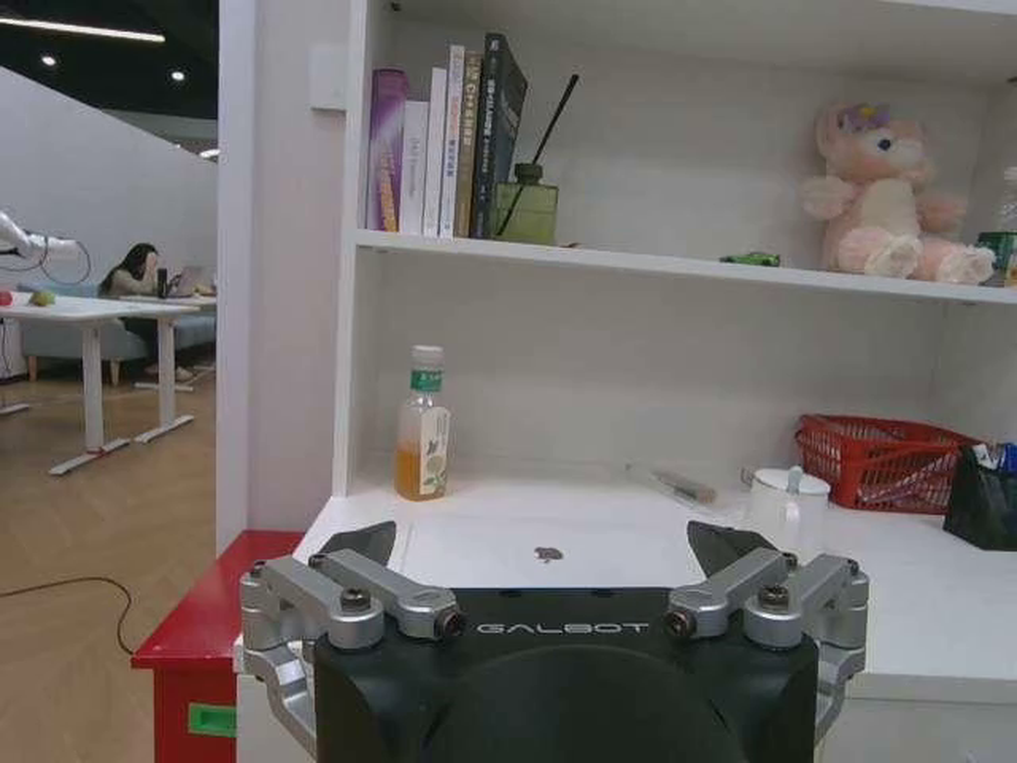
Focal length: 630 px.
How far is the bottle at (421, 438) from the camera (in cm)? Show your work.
Real span ≈ 20.4 cm
Opposite edges: (418, 500), (428, 346)
Span in the image = sqrt((428 - 418)^2 + (500 - 346)^2) = 154 px
Depth = focal length * real span / span in the image = 630 * 20.4 / 154 = 83.5 cm
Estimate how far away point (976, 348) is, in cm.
100.5
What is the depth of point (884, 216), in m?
0.913
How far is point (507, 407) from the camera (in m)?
1.060
